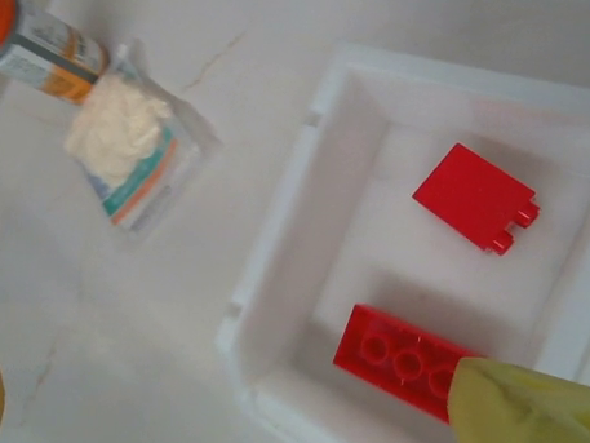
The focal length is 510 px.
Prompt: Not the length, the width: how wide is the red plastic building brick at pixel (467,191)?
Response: Roughly 3.8 centimetres.

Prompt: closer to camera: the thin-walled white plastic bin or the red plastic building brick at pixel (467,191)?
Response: The red plastic building brick.

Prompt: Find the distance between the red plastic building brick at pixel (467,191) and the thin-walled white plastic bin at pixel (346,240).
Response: Roughly 7.3 centimetres.

